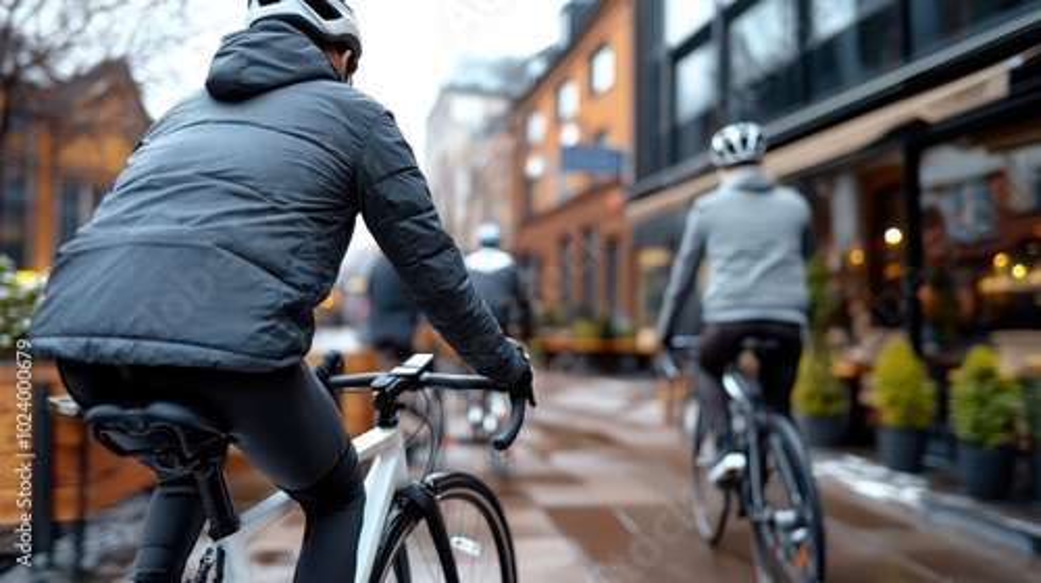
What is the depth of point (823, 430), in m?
6.453
